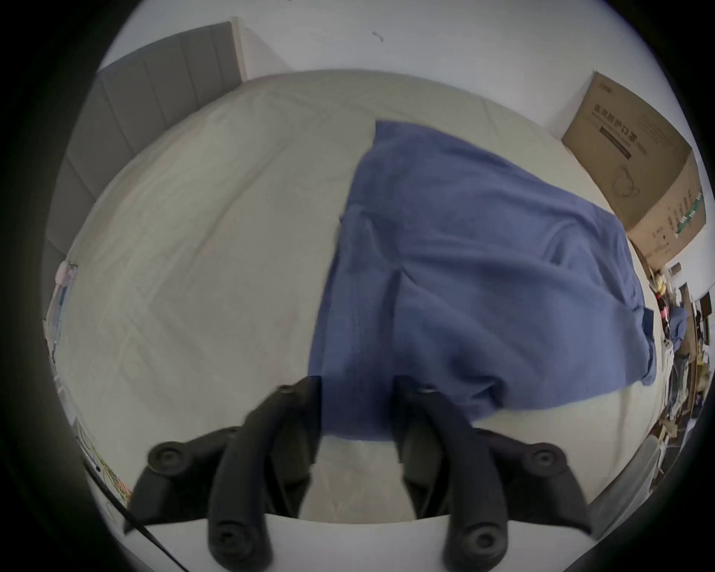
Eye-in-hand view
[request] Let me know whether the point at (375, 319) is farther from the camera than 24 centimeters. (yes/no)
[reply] no
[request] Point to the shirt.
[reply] (464, 270)
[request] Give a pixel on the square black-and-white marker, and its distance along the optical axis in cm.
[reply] I can't answer that: there isn't a square black-and-white marker in the photo.
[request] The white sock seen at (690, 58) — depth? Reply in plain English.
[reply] I can't find the white sock in this picture.
